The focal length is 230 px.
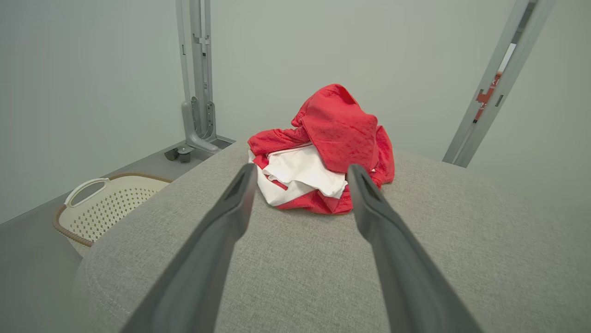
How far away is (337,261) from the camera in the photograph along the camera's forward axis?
0.243 m

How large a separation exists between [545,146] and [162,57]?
126.9 centimetres

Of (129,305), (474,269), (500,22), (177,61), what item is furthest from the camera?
(177,61)

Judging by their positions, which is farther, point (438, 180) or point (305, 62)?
point (305, 62)

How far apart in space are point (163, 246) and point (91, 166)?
65.6 cm

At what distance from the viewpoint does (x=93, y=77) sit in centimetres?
61.1

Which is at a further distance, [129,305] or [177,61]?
[177,61]

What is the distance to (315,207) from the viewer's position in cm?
27.9

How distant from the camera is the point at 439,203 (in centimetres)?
33.4

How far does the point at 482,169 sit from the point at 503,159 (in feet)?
0.213

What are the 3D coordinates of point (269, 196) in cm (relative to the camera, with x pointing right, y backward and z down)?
(-3.4, -29.7, 4.9)

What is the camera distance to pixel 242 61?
0.887 m

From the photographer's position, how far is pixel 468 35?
0.610m

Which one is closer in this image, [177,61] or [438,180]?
[438,180]

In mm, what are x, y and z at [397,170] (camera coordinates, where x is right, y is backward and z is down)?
(186, -408, 20)

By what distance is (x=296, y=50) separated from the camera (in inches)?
31.30

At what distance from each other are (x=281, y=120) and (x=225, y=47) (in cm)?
36.2

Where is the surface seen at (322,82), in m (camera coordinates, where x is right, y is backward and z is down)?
(0.097, -0.810, -0.276)

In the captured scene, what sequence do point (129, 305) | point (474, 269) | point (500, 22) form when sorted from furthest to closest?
point (500, 22), point (474, 269), point (129, 305)

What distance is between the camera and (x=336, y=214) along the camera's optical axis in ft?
0.959

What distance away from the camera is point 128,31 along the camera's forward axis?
2.134 feet

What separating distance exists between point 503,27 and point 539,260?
2.071 feet

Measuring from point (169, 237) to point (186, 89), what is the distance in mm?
818
